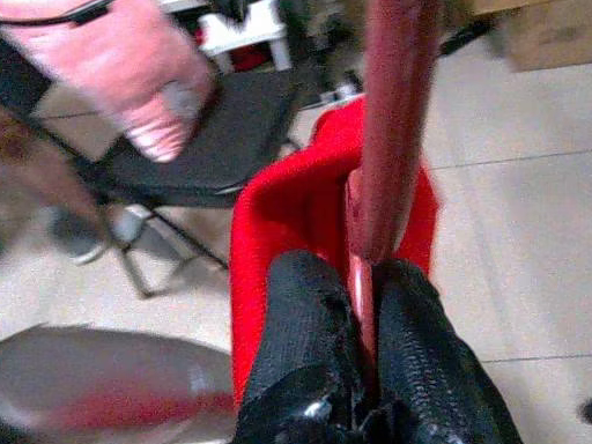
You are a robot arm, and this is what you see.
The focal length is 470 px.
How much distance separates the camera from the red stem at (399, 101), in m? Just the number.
0.052

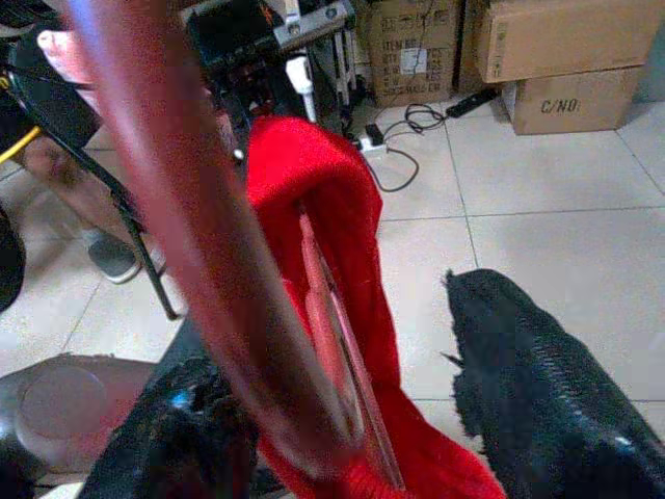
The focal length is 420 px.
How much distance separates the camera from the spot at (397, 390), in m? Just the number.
0.155

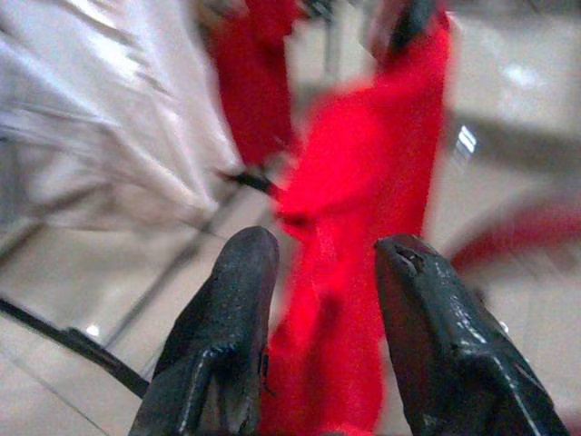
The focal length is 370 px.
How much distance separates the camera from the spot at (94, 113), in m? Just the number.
0.470

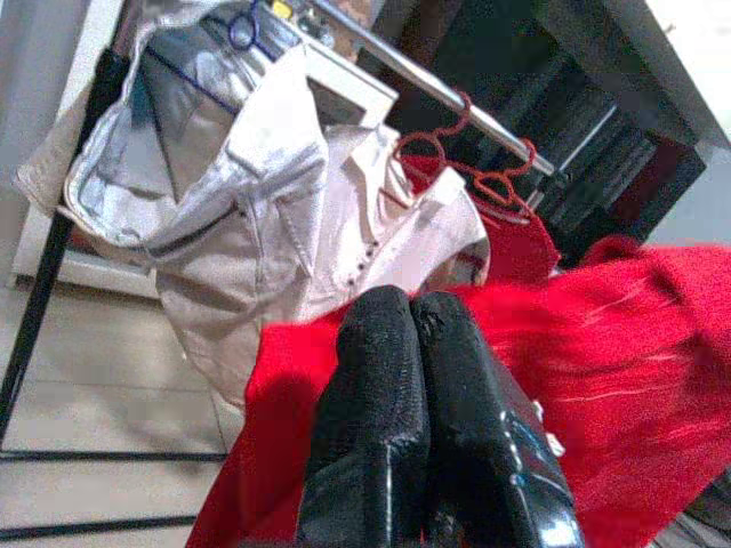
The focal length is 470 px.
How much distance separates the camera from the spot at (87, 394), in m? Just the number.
0.979

